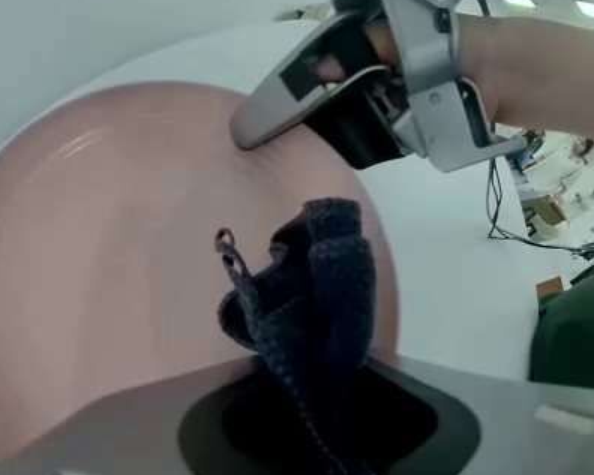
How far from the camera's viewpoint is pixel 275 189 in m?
0.162

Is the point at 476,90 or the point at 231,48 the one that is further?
the point at 231,48

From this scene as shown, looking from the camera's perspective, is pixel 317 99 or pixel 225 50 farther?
pixel 225 50

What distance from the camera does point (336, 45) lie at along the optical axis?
0.097m

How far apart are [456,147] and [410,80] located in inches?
1.93

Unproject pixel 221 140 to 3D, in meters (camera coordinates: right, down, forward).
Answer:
(-0.056, -0.070, 0.155)

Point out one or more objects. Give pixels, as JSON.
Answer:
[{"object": "pink plate", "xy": [107, 250]}, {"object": "dark blue cloth", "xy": [317, 295]}]

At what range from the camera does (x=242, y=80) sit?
0.229m

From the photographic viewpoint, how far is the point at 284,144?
157mm

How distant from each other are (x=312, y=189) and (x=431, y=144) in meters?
0.085

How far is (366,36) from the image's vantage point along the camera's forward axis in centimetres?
9.0

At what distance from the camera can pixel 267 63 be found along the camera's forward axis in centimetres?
26.1

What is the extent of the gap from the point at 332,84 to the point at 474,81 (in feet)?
0.267

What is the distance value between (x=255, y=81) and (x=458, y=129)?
0.230 m

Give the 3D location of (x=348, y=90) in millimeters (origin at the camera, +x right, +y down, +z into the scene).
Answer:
(28, -84, 114)

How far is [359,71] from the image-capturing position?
10.2 cm

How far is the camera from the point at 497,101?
0.093m
